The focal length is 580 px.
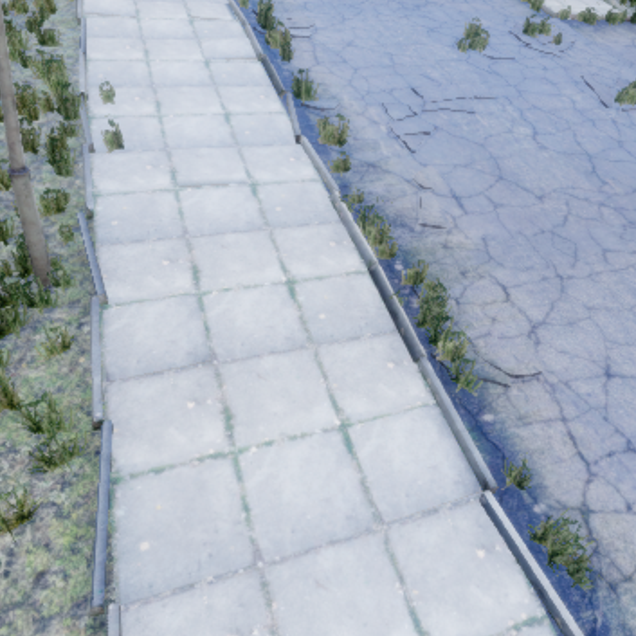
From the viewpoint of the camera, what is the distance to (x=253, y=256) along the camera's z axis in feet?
22.8

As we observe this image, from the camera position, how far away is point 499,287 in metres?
6.99

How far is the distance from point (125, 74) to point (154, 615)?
8556 mm

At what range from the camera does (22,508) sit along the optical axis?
4.55 meters

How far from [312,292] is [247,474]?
2.32 metres

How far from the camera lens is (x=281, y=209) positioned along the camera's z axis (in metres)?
7.66

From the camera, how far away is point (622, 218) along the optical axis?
835cm

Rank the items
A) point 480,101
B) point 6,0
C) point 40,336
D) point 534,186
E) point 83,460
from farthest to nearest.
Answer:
point 6,0 → point 480,101 → point 534,186 → point 40,336 → point 83,460

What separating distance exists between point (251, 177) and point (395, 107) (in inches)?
138

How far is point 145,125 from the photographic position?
878 cm

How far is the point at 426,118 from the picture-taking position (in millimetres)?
9951

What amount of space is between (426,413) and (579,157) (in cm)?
652

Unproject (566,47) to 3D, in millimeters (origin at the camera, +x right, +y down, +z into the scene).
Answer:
(6126, -6666, 13263)

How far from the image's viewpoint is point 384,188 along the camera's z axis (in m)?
8.26

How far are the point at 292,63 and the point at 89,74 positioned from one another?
11.8 ft

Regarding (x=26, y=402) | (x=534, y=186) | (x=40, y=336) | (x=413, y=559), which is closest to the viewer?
(x=413, y=559)

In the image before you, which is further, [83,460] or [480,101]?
[480,101]

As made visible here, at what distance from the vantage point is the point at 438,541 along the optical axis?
4759 millimetres

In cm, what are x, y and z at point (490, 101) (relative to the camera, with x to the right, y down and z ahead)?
(339, -424, 1074)

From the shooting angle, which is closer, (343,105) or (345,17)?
(343,105)

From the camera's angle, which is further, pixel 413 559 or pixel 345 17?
pixel 345 17

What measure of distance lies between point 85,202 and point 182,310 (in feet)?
7.08

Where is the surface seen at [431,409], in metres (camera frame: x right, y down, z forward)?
(1.12, 0.88, 5.58)
